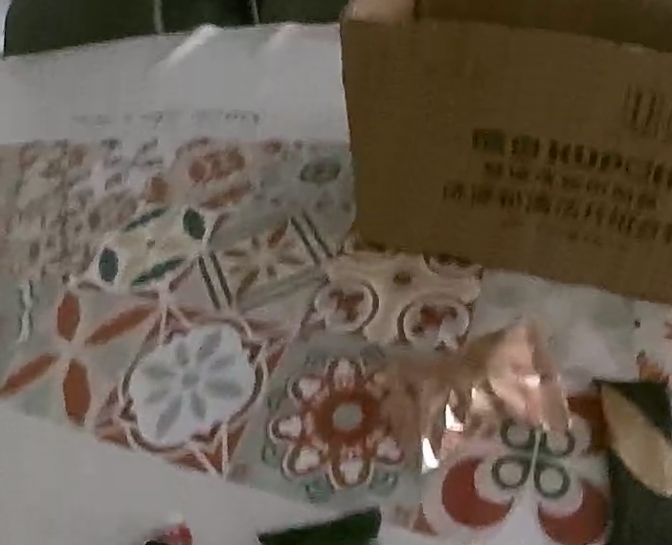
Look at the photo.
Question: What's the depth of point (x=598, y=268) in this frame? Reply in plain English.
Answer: Point (x=598, y=268) sits 30.7 centimeters from the camera.

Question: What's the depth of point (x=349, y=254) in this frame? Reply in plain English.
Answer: Point (x=349, y=254) sits 36.5 centimeters from the camera.

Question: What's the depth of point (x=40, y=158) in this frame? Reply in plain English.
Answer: Point (x=40, y=158) sits 54.9 centimeters from the camera.

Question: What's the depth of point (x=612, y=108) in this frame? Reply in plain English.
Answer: Point (x=612, y=108) sits 24.1 centimeters from the camera.

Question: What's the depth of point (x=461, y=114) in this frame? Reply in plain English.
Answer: Point (x=461, y=114) sits 27.6 centimeters from the camera.

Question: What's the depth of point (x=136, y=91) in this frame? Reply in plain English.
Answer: Point (x=136, y=91) sits 63.1 centimeters from the camera.

